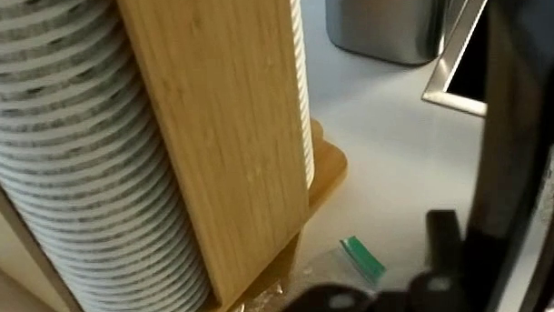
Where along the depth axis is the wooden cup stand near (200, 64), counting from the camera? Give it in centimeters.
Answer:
32
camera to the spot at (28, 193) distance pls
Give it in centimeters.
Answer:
34
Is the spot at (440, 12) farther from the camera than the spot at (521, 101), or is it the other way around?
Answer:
spot at (440, 12)
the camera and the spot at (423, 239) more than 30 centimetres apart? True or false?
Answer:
True
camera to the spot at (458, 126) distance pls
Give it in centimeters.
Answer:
58
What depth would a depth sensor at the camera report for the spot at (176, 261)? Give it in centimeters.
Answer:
40
